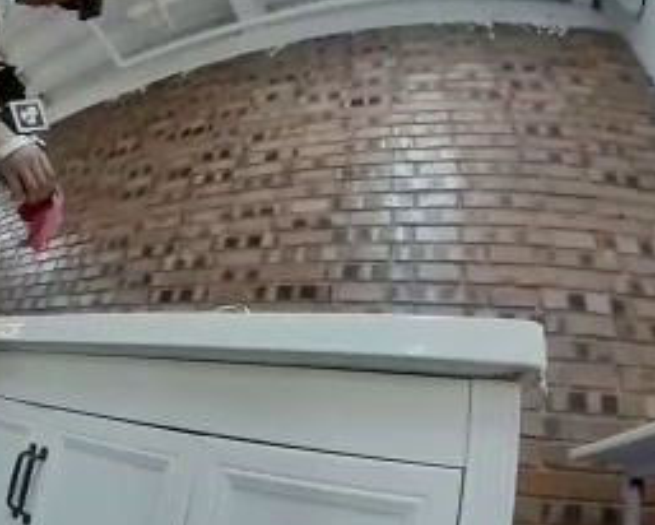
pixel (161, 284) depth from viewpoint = 1134 millimeters.
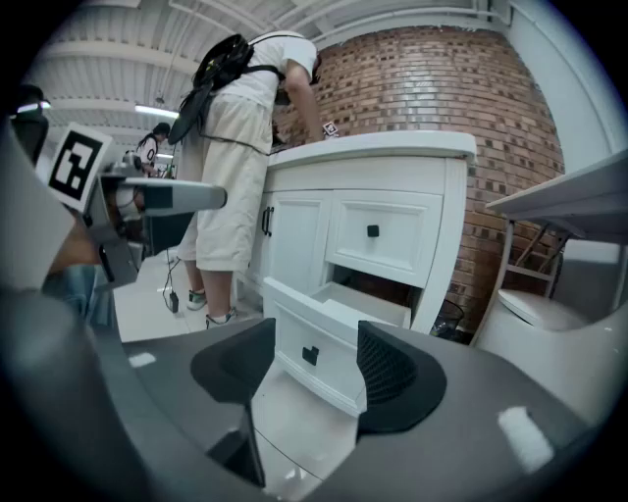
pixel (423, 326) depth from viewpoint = 288 millimeters.
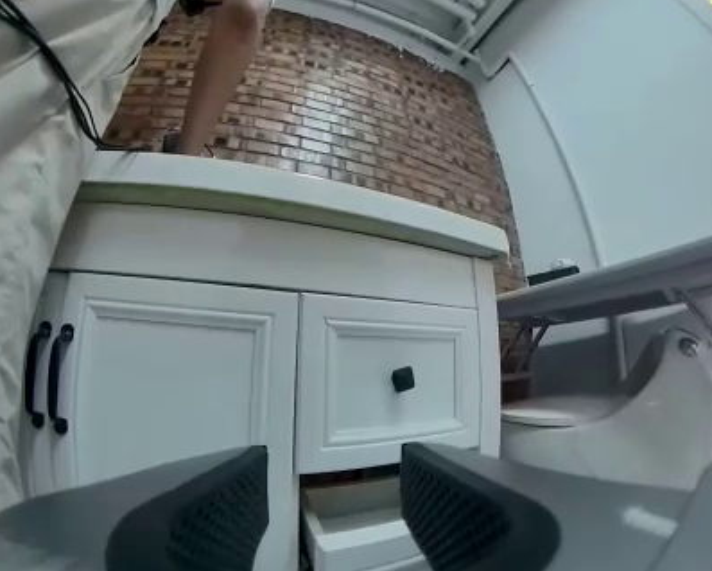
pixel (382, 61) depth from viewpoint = 1222 millimeters.
